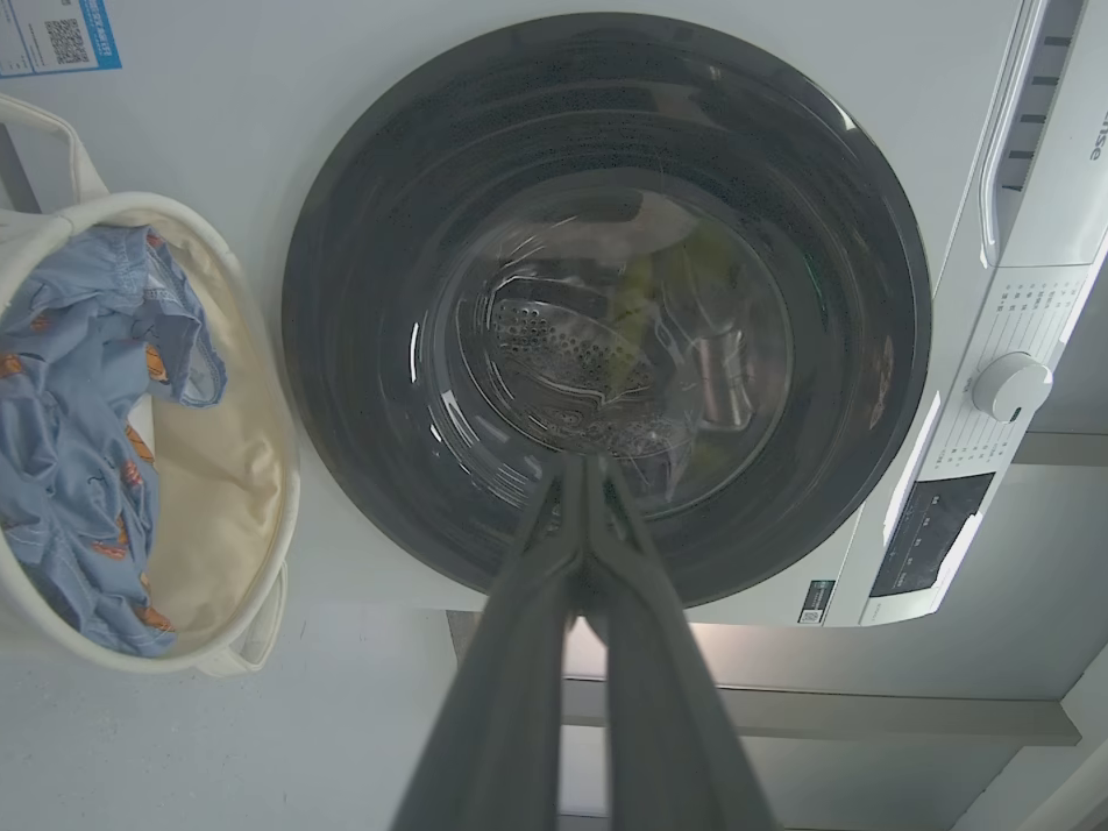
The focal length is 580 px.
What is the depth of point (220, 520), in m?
0.477
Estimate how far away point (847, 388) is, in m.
0.429
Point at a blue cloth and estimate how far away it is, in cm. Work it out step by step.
Location: (104, 335)
Opposite edges: (57, 612), (134, 228)
Span in pixels = sqrt((134 - 57)**2 + (612 - 228)**2) = 392 px
Actual span ~ 22.6 cm
Depth = focal length * actual span / span in pixels = 580 * 22.6 / 392 = 33.4 cm
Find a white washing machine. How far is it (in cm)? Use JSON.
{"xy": [688, 236], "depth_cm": 42.7}
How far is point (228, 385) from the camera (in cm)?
46.1
